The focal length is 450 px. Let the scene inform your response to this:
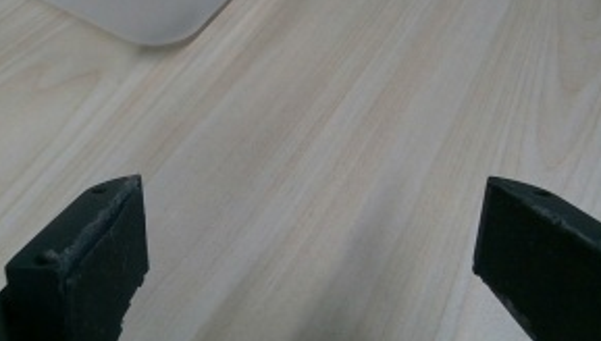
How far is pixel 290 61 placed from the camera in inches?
7.35

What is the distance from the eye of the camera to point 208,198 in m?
0.15

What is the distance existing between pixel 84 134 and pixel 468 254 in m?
0.14

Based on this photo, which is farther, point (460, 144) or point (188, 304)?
point (460, 144)

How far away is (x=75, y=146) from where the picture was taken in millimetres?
157

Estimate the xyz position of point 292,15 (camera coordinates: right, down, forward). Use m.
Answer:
(-0.004, -0.068, 0.200)

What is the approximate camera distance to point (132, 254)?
8.3cm

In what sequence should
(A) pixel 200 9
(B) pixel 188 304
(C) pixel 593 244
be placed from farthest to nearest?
(A) pixel 200 9, (B) pixel 188 304, (C) pixel 593 244

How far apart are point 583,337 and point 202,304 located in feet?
0.32

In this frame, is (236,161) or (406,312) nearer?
(406,312)

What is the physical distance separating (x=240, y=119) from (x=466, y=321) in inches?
4.04

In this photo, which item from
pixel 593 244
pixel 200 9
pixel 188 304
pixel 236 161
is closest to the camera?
pixel 593 244

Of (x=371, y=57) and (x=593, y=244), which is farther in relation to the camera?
(x=371, y=57)

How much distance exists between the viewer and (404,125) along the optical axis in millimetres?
176

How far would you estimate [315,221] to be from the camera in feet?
0.50

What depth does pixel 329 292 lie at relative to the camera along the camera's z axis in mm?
140

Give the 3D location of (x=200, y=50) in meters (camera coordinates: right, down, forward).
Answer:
(-0.041, -0.049, 0.185)

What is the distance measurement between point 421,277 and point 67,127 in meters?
0.13

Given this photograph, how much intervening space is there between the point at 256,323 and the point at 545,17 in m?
0.19

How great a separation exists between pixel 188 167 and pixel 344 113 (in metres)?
0.06

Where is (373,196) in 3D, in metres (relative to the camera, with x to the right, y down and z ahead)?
(0.025, 0.009, 0.159)

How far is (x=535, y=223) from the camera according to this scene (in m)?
0.08

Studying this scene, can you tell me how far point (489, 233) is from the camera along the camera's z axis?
0.09 metres
